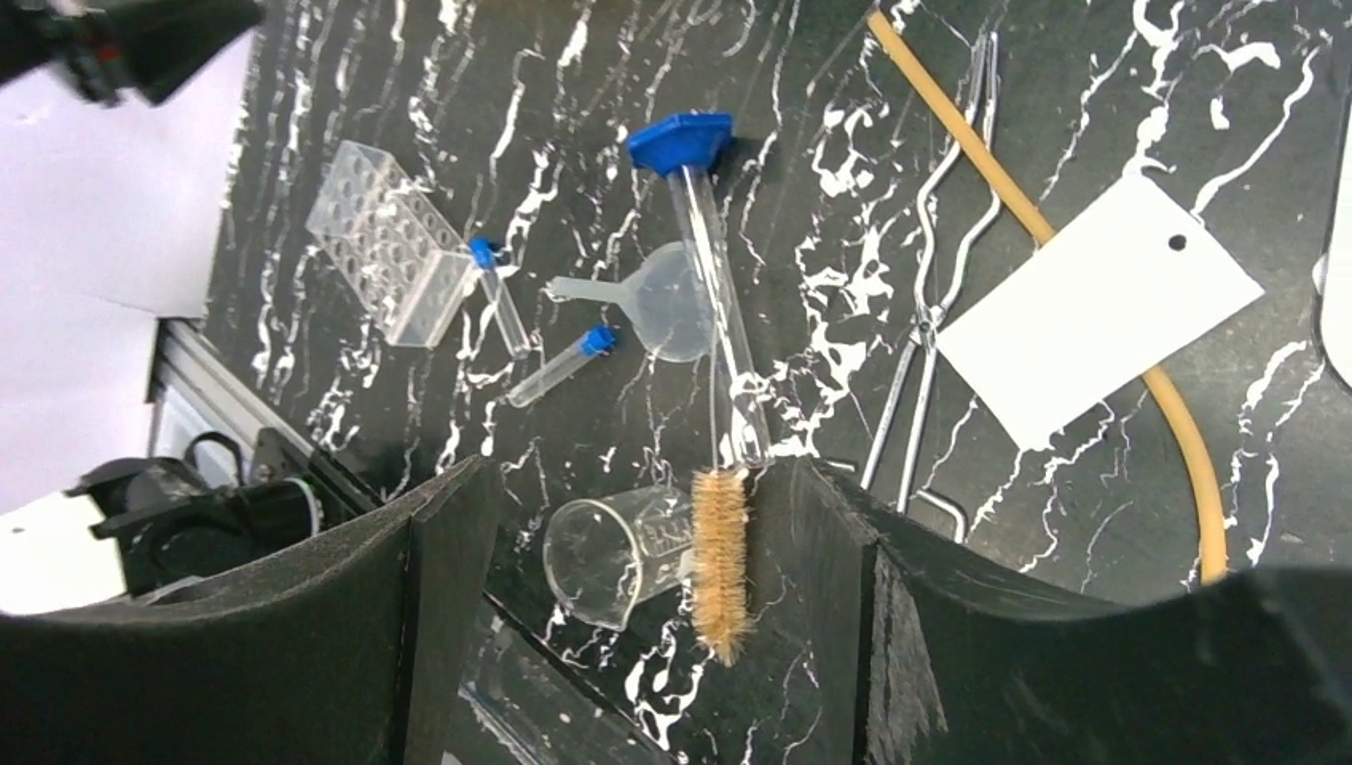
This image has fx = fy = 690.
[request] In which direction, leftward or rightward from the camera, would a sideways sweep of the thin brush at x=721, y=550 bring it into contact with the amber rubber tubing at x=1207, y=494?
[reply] rightward
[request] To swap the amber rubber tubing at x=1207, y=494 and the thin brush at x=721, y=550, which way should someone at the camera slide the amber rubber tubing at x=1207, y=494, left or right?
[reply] left
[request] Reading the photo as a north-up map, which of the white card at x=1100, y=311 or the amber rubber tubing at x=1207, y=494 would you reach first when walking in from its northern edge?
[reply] the white card
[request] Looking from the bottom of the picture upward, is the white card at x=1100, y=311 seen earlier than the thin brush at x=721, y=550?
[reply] no
